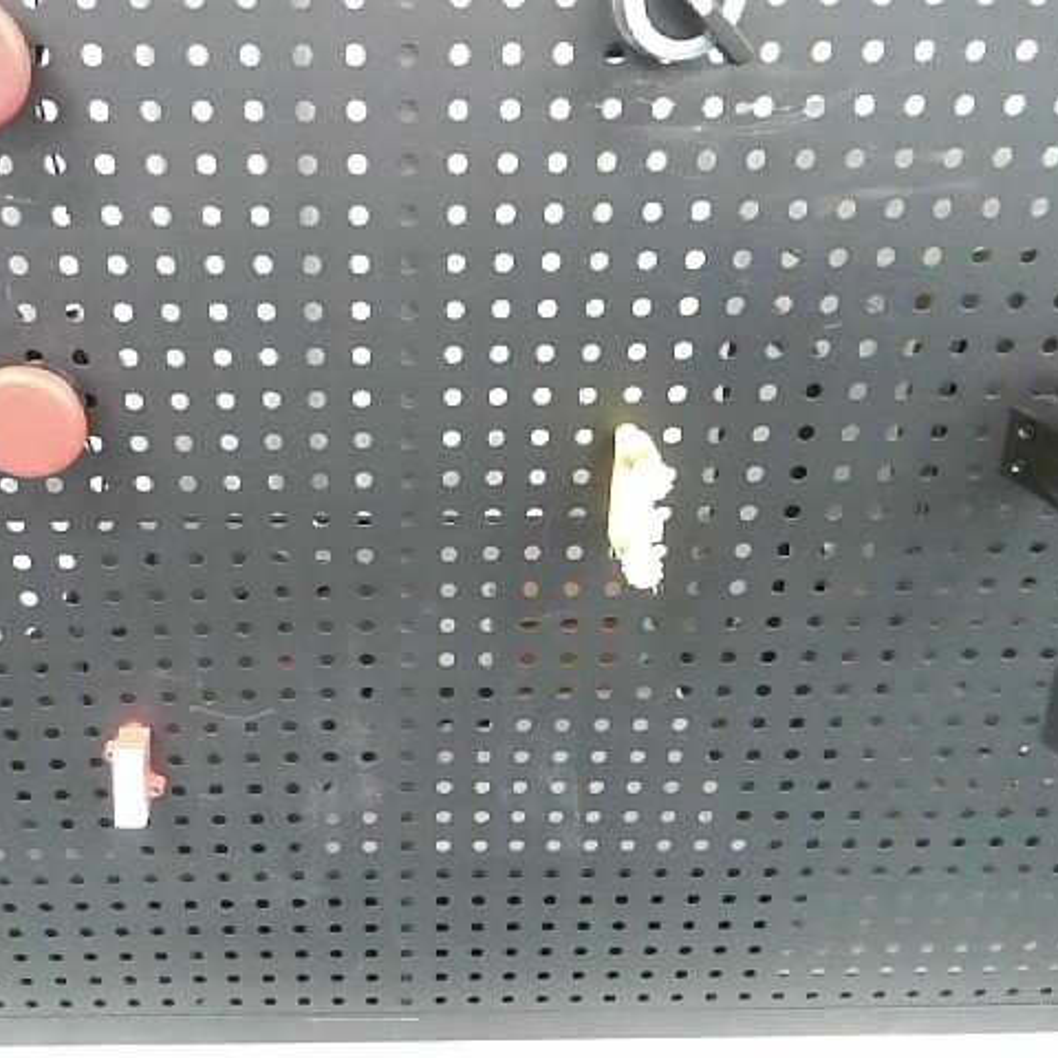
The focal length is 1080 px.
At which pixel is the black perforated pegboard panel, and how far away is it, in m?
(362, 311), 0.366 m
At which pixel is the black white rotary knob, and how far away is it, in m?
(655, 42), 0.318 m
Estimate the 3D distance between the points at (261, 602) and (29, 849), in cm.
16.2
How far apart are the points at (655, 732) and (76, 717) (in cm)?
23.5
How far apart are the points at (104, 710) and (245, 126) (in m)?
0.231
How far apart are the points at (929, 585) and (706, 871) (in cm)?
15.8
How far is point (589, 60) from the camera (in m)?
0.333
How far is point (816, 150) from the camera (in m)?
0.345
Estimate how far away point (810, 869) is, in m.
0.477
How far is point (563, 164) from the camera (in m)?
0.345
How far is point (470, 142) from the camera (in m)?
0.341
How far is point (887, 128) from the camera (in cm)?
34.4
